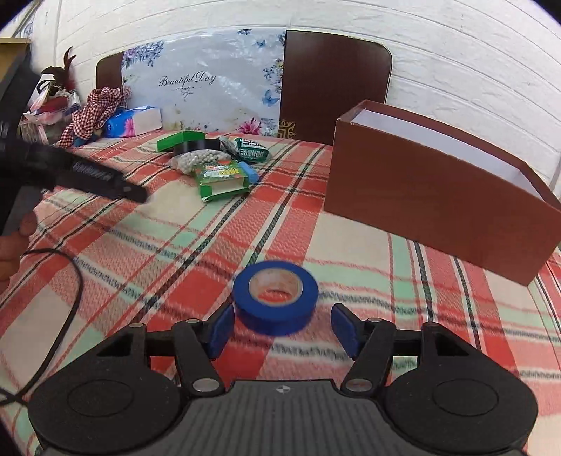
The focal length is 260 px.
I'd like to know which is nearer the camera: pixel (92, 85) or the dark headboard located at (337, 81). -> the dark headboard located at (337, 81)
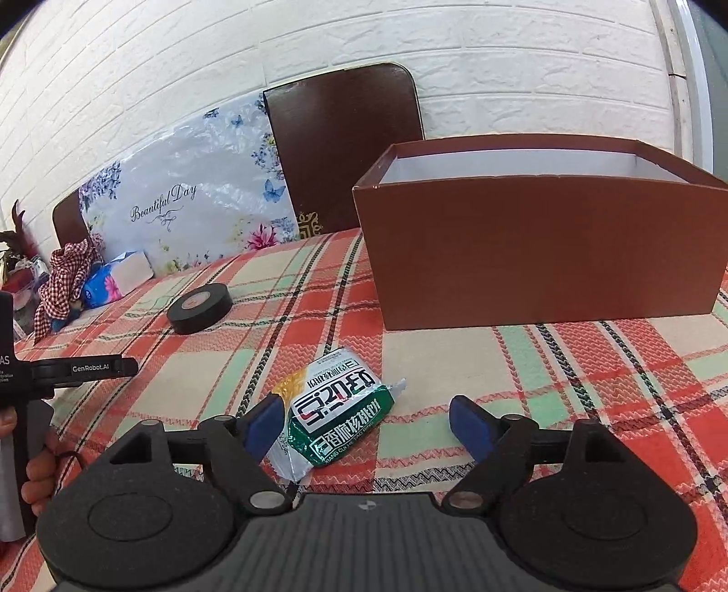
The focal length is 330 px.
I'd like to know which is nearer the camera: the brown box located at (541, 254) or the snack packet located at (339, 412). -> the snack packet
